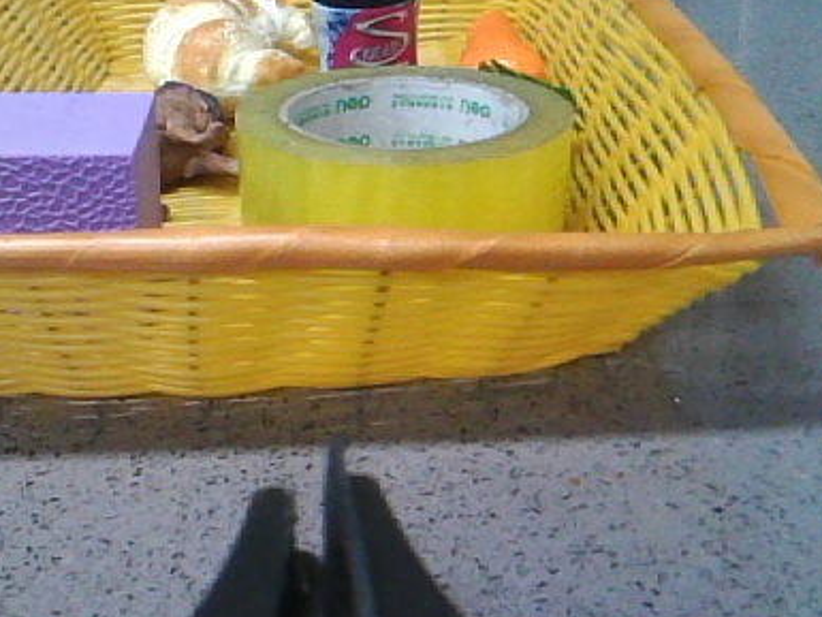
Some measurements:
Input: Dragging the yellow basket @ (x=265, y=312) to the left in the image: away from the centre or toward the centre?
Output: away from the centre
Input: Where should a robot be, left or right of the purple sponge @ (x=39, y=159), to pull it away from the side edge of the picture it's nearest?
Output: right
